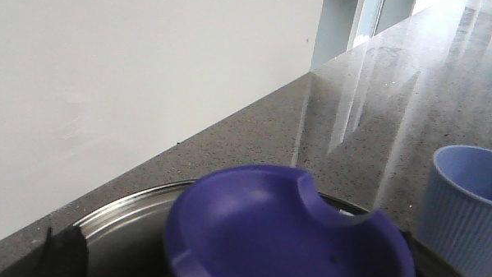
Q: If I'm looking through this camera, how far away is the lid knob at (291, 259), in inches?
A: 4.2 in.
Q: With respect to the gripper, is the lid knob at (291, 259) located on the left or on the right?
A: Right.
